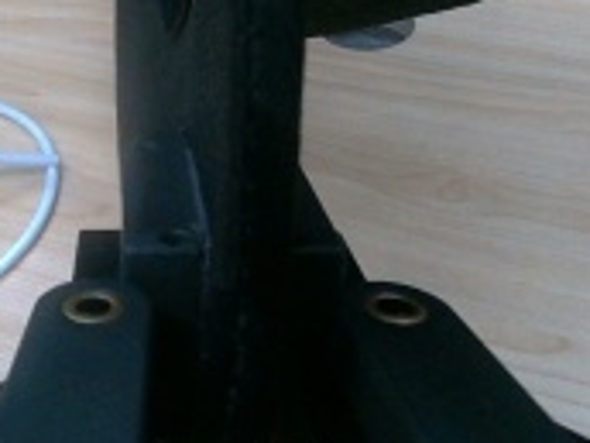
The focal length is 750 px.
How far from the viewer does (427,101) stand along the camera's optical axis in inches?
14.12

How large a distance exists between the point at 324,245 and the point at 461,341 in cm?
1.6

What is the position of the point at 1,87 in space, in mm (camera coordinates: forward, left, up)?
(368, 153, 70)

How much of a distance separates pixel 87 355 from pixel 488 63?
340 millimetres

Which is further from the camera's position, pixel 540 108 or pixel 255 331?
pixel 540 108

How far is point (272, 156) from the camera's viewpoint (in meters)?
0.06

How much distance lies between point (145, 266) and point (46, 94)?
315 mm

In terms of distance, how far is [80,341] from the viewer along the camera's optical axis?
2.67 inches

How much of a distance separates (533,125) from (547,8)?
0.304ft

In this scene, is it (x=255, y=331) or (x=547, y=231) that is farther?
(x=547, y=231)

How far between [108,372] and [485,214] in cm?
26.4

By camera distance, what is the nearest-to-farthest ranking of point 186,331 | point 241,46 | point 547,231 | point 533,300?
point 241,46, point 186,331, point 533,300, point 547,231

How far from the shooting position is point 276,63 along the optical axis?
0.193ft

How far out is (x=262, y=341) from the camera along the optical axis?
0.07 meters

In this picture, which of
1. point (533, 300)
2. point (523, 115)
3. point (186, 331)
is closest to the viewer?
point (186, 331)

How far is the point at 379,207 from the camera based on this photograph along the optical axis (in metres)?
0.31

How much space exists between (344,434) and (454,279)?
218mm

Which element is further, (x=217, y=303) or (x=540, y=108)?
(x=540, y=108)

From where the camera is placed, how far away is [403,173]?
32.7cm

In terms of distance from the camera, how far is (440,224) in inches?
12.16

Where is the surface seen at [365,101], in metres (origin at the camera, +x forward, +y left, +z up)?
(0.359, -0.031, 0.056)

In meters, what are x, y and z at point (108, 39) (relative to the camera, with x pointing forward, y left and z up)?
(0.397, 0.102, 0.100)

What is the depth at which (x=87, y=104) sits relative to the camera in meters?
0.36
